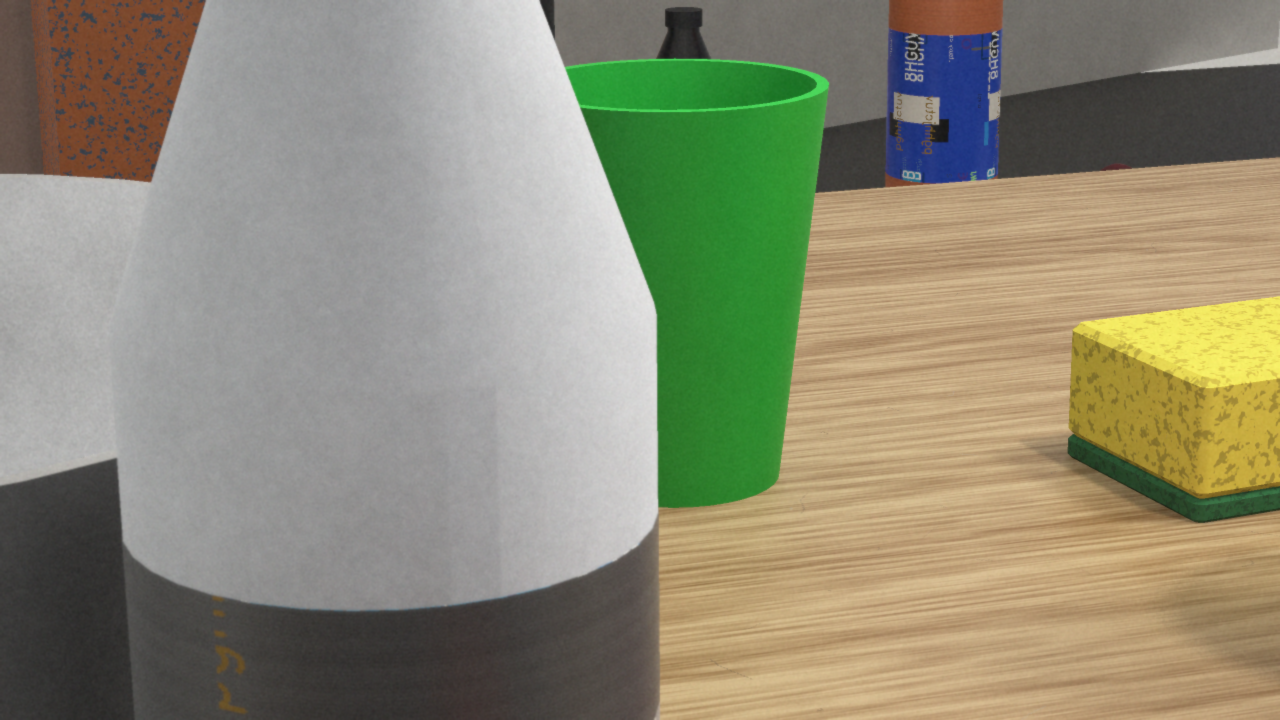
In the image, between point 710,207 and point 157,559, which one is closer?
point 157,559

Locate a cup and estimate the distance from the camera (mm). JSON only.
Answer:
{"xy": [714, 249], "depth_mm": 598}

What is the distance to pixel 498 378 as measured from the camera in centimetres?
24.8

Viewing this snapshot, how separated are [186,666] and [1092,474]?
1.375 ft

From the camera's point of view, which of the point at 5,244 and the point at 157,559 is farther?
the point at 5,244

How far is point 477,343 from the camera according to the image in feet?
0.811

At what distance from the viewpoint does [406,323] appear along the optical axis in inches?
9.66

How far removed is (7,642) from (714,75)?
38.7 cm

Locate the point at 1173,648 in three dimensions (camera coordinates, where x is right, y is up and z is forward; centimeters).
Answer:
(11.5, -6.2, 53.3)

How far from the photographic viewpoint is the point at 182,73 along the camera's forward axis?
3.417 metres

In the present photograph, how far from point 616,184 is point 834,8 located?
423.7 centimetres

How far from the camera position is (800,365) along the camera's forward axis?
0.745 metres

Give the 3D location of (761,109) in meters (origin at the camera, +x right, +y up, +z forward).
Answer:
(0.029, 0.060, 0.589)

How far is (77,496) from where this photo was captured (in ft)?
0.972

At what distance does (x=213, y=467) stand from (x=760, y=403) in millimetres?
378

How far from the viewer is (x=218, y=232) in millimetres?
250

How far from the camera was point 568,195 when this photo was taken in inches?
10.11

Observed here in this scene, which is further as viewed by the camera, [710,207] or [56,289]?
[710,207]
